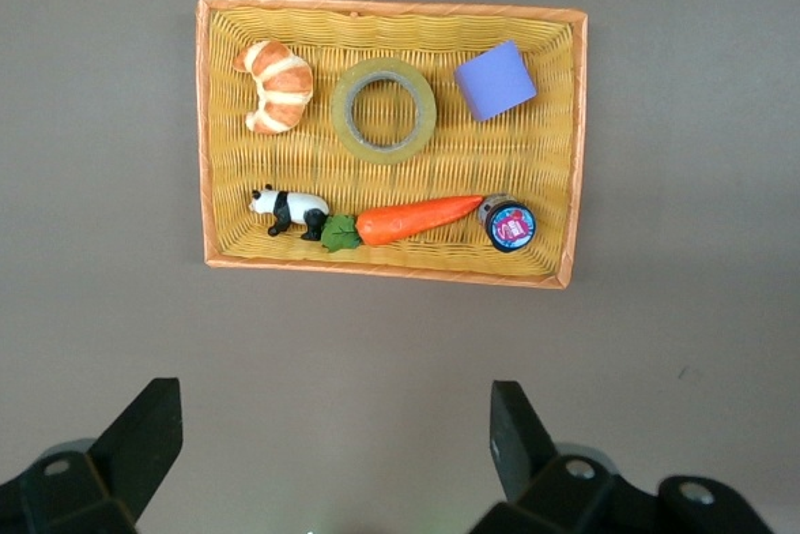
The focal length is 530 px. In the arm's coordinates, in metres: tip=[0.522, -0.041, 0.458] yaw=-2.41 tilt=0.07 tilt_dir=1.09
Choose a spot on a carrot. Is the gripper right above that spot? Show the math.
Carrot: pixel (381, 226)
Going straight down, the gripper lands at: (385, 225)
Error right in the picture ≈ -0.005 m
Error up in the picture ≈ -0.002 m
Picture right, in the arm's axes = (cos(yaw), sin(yaw)) = (cos(-2.41), sin(-2.41)) = (-0.744, -0.668)
Picture up, in the arm's axes = (-sin(yaw), cos(yaw)) = (0.668, -0.744)
Move = error right × picture right + error up × picture up = -0.005 × (-0.744, -0.668) + (-0.002) × (0.668, -0.744) = (0.002, 0.005) m
Target = tip + move = (0.522, -0.041) + (0.002, 0.005) = (0.524, -0.036) m
Length of the move = √(0.002² + 0.005²) = 0.005 m
Lined up (within 0.02 m)? 0.005 < 0.02, so yes
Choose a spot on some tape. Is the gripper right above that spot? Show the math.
Tape: pixel (374, 70)
Going straight down, the gripper lands at: (385, 225)
Error right in the picture ≈ -0.009 m
Error up in the picture ≈ 0.165 m
Picture right, in the arm's axes = (cos(yaw), sin(yaw)) = (cos(-2.41), sin(-2.41)) = (-0.744, -0.668)
Picture up, in the arm's axes = (-sin(yaw), cos(yaw)) = (0.668, -0.744)
Move = error right × picture right + error up × picture up = -0.009 × (-0.744, -0.668) + 0.165 × (0.668, -0.744) = (0.117, -0.117) m
Target = tip + move = (0.522, -0.041) + (0.117, -0.117) = (0.639, -0.158) m
Length of the move = √(0.117² + (-0.117)²) = 0.165 m
Lined up (within 0.02 m)? 0.165 ≥ 0.02, so no
